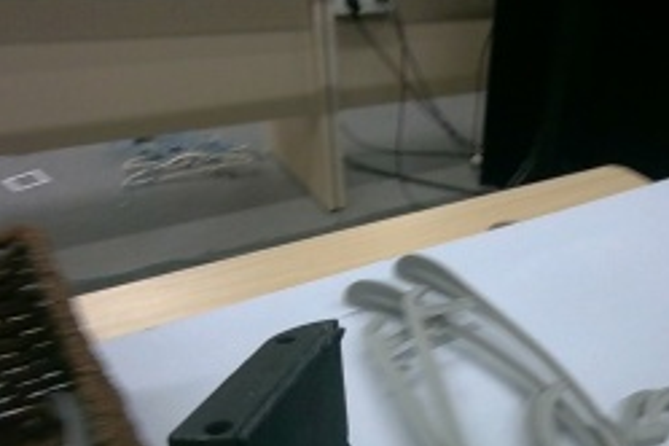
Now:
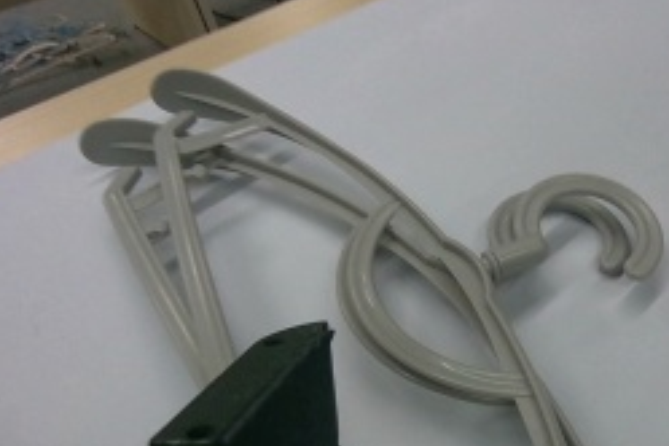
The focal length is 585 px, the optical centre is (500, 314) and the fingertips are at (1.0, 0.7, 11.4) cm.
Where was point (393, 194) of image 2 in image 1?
[563, 375]
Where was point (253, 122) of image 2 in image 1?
[464, 301]
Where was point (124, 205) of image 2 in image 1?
[380, 343]
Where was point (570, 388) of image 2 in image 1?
out of view
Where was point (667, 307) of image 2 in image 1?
out of view
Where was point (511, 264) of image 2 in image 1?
[644, 440]
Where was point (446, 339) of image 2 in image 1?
out of view
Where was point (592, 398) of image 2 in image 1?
out of view
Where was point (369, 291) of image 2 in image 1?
[550, 438]
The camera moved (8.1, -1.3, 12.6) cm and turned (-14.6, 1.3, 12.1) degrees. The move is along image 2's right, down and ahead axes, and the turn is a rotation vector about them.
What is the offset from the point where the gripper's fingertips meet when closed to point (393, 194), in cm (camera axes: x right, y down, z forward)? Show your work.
In image 1: (563, 375)
Lens distortion: small
Corrected for the turn = (563, 375) rotated by (14.6, -1.3, -12.1) degrees = (546, 213)
Shift in x = 546 - 393 = 153 px
Pixels from centre = 546 - 500 = 46 px
Depth = (focal length * move right - pixels from centre * move ahead) / shift = (585 * 8.1 - 46 * 12.6) / 153 = (4738.5 - 579.6) / 153 = 4158.9 / 153 = 27.2 cm
Right of the camera = (x - centre x) * depth / focal length = (393 - 500) * 27.2 / 585 = -5.0 cm
Down from the camera = (y - centre y) * depth / focal length = (194 - 314) * 27.2 / 585 = -5.6 cm
From the fingertips = (right, down, depth) - fingertips = (-5.0, -5.6, 27.2) - (1.0, 0.7, 11.4) = (-6.0, -6.3, 15.8) cm
Is that point where the fingertips would close? no
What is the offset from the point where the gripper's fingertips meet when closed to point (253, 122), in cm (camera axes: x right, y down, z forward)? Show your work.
In image 1: (464, 301)
Lens distortion: small
Corrected for the turn = (464, 301) rotated by (14.6, -1.3, -12.1) degrees = (431, 158)
Shift in x = 431 - 253 = 178 px
Pixels from centre = 431 - 500 = -69 px
Depth = (focal length * move right - pixels from centre * move ahead) / shift = (585 * 8.1 - (-69) * 12.6) / 178 = (4738.5 - (-869.4)) / 178 = 5607.9 / 178 = 31.5 cm
Right of the camera ~ -13.4 cm
Down from the camera ~ -10.5 cm
From the fingertips = (right, down, depth) - fingertips = (-13.4, -10.5, 31.5) - (1.0, 0.7, 11.4) = (-14.4, -11.2, 20.1) cm
Is that point where the fingertips would close? no
